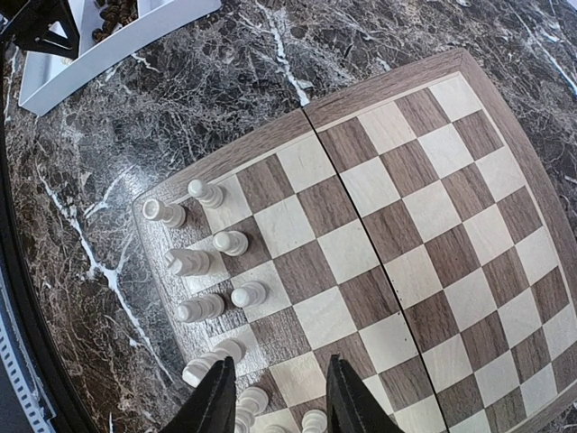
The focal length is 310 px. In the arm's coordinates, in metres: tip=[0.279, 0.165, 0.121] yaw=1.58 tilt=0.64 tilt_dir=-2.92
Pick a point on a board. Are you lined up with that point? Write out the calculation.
Board: at (275, 361)
Going straight down, the gripper lands at: (304, 329)
Gap right in the picture ≈ -0.018 m
Gap up in the picture ≈ -0.022 m
Picture right, in the arm's axes = (cos(yaw), sin(yaw)) = (cos(1.58), sin(1.58)) = (-0.009, 1.000)
Picture up, in the arm's axes = (-sin(yaw), cos(yaw)) = (-1.000, -0.009)
Move = gap right × picture right + gap up × picture up = -0.018 × (-0.009, 1.000) + (-0.022) × (-1.000, -0.009) = (0.022, -0.018) m
New position = tip + move = (0.279, 0.165) + (0.022, -0.018) = (0.301, 0.147) m
Length of the move = √(0.022² + (-0.018)²) = 0.028 m
Lined up (within 0.02 m)? 0.028 ≥ 0.02, so no
